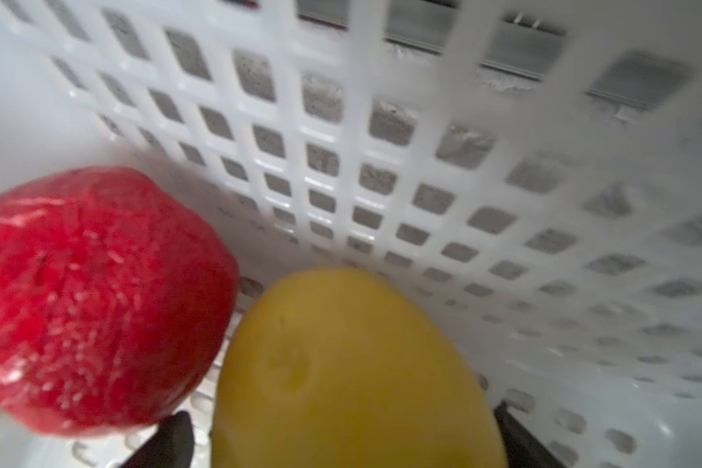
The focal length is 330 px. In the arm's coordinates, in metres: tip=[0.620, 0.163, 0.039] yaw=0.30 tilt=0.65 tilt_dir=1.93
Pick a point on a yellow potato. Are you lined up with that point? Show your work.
Yellow potato: at (358, 446)
Going straight down, the gripper lands at: (336, 429)
Gap right in the picture ≈ 0.006 m
Gap up in the picture ≈ 0.010 m, after correcting for the viewing angle (in raw pixels, the point is below the landing spot)
Picture right, in the arm's axes = (cos(yaw), sin(yaw)) = (cos(0.30), sin(0.30)) = (0.955, 0.296)
Picture up, in the arm's axes = (-sin(yaw), cos(yaw)) = (-0.296, 0.955)
Move = gap right × picture right + gap up × picture up = 0.006 × (0.955, 0.296) + 0.010 × (-0.296, 0.955) = (0.003, 0.011) m
Target = tip + move = (0.620, 0.163) + (0.003, 0.011) = (0.623, 0.174) m
Distance to move = √(0.003² + 0.011²) = 0.011 m
Lined up (within 0.02 m)? 0.011 < 0.02, so yes
